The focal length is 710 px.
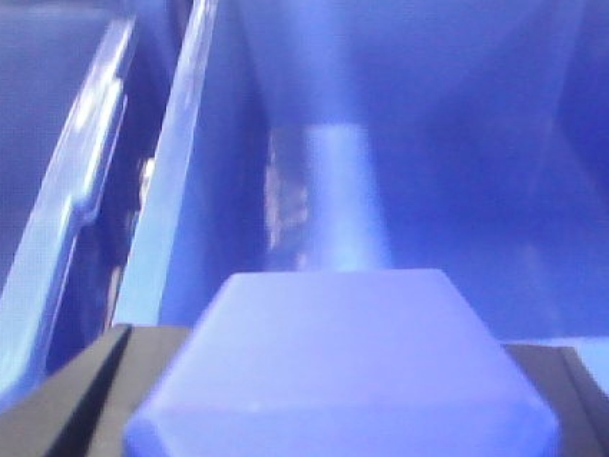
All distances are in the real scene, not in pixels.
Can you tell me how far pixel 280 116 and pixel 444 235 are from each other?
0.21 metres

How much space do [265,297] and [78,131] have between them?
1.020ft

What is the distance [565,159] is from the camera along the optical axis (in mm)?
648

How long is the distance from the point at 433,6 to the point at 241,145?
0.745 feet

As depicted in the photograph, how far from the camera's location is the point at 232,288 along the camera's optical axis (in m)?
0.11

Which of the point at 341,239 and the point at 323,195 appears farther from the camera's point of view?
the point at 323,195

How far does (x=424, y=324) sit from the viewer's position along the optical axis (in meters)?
0.09

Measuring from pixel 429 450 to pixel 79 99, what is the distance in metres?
0.39

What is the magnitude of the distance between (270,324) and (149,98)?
17.30 inches

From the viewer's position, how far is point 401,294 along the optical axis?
0.335 feet

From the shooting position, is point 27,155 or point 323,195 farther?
point 323,195

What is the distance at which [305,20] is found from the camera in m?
0.64

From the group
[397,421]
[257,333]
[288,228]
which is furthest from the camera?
[288,228]

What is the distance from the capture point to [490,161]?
652 mm

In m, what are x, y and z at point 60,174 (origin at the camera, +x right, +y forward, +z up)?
(-0.120, 0.356, 0.027)

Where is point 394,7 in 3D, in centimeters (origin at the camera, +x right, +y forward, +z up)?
(8.1, 63.2, 19.7)

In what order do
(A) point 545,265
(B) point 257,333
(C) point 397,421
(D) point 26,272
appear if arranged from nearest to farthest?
(C) point 397,421, (B) point 257,333, (D) point 26,272, (A) point 545,265

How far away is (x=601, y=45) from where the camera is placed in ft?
1.96

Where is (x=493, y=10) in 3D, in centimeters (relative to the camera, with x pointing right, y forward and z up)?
(17.1, 63.7, 19.7)

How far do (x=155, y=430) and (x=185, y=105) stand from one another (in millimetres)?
351

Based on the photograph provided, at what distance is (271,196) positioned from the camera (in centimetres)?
61.6

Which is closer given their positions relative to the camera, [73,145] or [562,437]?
[562,437]

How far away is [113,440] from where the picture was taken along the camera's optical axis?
0.295 feet
